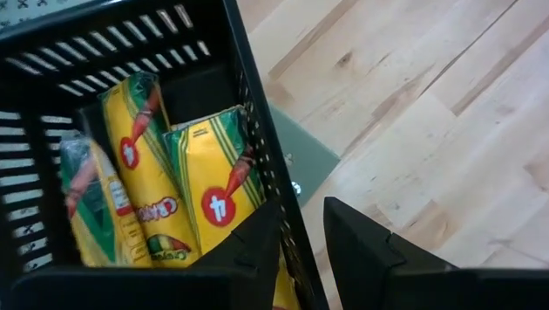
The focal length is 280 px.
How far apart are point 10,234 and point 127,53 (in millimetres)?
135

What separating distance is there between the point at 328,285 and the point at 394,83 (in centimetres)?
22.8

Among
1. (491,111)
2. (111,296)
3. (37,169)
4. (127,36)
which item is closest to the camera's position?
(111,296)

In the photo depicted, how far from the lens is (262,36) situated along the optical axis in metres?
0.302

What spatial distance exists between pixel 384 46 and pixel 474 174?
16.7 cm

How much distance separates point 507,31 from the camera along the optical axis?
296 mm

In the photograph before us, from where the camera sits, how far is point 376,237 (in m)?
0.071

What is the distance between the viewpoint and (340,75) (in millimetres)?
300

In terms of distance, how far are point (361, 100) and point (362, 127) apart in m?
0.028

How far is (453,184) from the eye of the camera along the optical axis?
0.297 meters

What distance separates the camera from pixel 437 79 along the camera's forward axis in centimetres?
29.8

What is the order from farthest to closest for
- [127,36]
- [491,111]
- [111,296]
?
[491,111] > [127,36] > [111,296]

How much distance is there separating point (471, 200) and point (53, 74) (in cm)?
38.8

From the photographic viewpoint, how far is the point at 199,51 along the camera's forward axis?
220 millimetres

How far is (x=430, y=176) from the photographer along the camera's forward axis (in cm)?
29.8

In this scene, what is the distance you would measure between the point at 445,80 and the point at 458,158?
0.084 meters

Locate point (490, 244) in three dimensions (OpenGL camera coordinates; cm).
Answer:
(23.2, -9.6, -29.6)

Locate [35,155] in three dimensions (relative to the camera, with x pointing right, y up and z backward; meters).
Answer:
(-0.170, -0.001, -0.200)

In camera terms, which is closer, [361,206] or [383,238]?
[383,238]

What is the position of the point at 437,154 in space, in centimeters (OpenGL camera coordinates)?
(17.4, 0.1, -29.8)

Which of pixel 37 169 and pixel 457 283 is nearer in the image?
pixel 457 283

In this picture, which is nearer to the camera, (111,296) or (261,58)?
(111,296)

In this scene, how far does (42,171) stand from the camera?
0.662ft
